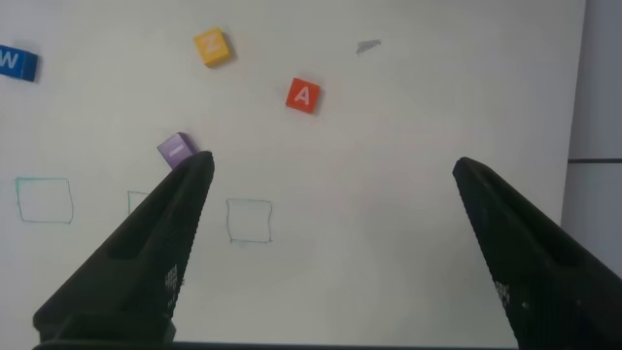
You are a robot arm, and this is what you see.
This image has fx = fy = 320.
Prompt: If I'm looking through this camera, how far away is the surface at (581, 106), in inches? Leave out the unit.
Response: 14.3

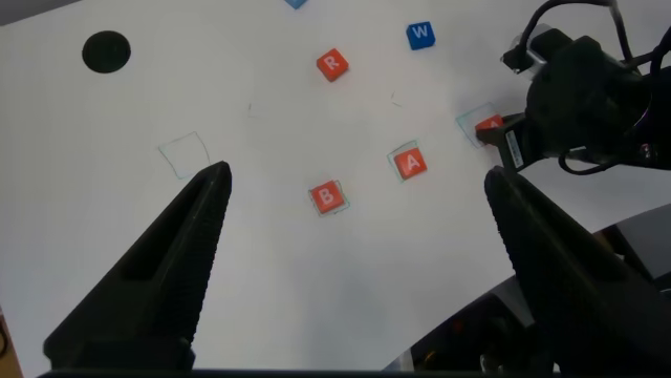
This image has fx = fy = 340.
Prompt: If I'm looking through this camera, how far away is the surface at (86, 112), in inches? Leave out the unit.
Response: 16.2

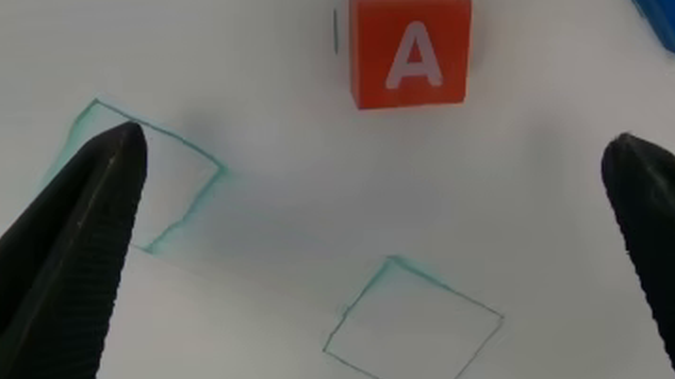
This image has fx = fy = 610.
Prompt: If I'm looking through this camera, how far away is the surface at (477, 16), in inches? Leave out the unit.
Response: 6.8

